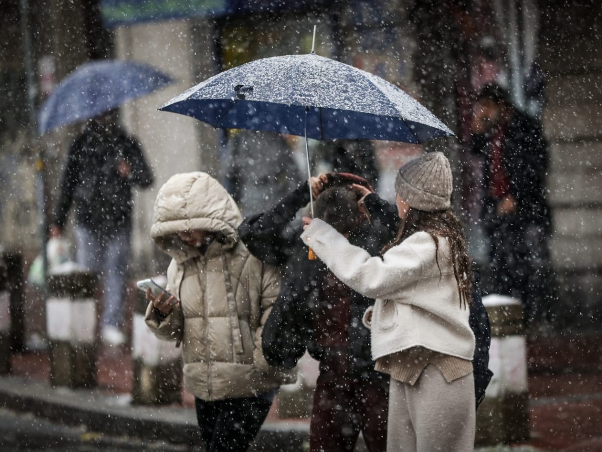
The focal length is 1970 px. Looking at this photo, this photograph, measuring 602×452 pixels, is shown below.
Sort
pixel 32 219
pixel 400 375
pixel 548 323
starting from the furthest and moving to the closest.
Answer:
pixel 32 219, pixel 548 323, pixel 400 375

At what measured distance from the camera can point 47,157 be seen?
2981 cm

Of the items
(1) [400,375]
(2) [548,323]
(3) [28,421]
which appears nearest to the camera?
(1) [400,375]

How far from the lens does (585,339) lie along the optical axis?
20.1 meters

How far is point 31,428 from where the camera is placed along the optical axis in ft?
52.3

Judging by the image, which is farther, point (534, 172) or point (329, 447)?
point (534, 172)

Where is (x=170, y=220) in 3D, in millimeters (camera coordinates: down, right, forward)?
(-25, -650, 9820)

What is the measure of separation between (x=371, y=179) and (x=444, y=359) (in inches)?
492

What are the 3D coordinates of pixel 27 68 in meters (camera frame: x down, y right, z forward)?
(-1.62, -2.81, 20.28)

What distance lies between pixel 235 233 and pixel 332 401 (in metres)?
1.03

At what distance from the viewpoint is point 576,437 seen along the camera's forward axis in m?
13.4

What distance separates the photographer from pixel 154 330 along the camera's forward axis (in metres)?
9.91

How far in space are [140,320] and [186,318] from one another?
541 centimetres

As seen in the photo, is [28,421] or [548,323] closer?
[28,421]

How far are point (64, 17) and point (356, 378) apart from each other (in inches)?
774

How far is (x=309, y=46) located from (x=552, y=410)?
9.63 metres

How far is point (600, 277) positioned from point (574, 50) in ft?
8.06

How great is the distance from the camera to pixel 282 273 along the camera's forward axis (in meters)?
9.94

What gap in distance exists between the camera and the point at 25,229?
3441 centimetres

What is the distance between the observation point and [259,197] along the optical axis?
21.7m

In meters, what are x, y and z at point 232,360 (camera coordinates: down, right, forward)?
(0.66, -0.34, 9.70)

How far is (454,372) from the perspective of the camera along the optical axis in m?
8.12

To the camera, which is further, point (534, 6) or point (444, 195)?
point (534, 6)
